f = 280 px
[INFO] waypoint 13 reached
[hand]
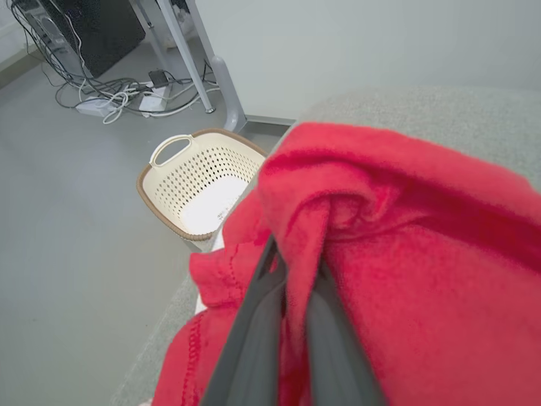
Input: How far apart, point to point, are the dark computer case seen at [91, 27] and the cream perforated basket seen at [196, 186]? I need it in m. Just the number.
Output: 1.291
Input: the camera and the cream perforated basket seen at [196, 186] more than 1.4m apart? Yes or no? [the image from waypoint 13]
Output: no
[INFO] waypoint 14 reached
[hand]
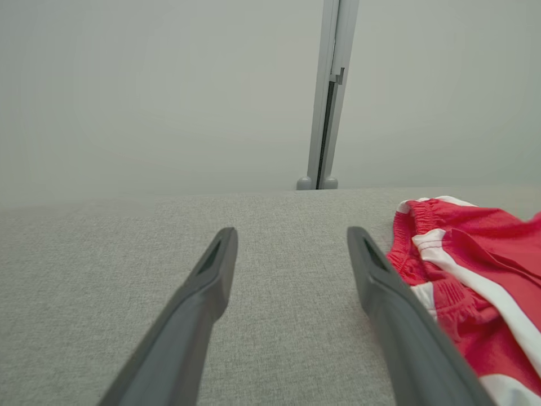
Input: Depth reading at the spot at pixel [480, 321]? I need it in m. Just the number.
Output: 0.146
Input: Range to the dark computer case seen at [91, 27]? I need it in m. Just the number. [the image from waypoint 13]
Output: 1.452
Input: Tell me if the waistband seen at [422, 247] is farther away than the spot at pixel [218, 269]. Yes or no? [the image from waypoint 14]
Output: yes
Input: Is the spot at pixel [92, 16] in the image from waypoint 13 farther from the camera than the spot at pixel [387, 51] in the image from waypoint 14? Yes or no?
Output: yes
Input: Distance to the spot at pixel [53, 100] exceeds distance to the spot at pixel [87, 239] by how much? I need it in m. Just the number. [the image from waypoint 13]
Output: 0.737
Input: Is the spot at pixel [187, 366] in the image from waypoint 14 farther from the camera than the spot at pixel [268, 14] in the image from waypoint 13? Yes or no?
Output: no
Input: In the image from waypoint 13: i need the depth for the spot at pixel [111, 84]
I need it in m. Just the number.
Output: 1.390
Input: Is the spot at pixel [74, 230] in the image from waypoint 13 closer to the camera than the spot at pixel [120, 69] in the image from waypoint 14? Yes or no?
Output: no
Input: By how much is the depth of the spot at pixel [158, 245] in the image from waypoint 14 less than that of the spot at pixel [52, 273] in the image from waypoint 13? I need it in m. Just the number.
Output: 0.477
